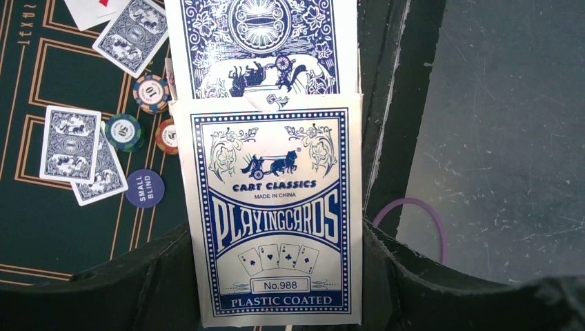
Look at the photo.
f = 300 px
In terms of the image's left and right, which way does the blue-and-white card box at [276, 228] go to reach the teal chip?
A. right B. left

B.

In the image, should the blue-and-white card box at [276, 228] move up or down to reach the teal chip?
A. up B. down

A.

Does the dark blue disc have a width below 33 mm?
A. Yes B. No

B.

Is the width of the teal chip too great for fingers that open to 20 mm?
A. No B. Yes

B.

